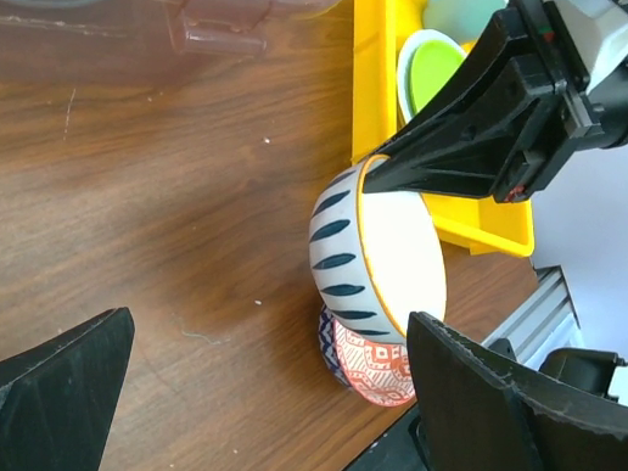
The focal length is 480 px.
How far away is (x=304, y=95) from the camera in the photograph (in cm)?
45.2

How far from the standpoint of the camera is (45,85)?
305 millimetres

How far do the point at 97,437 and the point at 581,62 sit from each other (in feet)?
0.776

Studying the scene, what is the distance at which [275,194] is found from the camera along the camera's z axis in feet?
1.339

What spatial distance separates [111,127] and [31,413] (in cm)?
27.8

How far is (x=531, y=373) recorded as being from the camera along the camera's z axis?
3.80 inches

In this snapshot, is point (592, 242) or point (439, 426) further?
point (592, 242)

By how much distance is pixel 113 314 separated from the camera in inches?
5.31

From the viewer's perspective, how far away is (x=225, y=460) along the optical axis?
0.333 m

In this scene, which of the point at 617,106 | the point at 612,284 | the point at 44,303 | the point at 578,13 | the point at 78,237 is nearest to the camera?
the point at 578,13

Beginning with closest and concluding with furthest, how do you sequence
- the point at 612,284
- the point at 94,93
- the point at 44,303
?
the point at 44,303 < the point at 94,93 < the point at 612,284

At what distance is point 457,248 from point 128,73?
0.401m

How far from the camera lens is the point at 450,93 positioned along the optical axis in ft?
0.856

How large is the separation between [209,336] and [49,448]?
253 millimetres

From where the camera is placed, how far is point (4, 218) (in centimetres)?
27.4

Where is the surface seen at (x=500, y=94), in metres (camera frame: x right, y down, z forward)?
(0.089, -0.067, 0.229)

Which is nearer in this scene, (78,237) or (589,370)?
(78,237)

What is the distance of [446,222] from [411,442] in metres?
0.213

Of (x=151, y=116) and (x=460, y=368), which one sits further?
(x=151, y=116)

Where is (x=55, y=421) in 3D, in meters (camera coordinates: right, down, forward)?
(-0.055, 0.040, 0.097)

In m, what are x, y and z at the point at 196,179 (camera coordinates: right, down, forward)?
(-0.090, -0.043, 0.362)

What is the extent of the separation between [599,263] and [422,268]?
0.488m

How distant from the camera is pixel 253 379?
36.1 cm
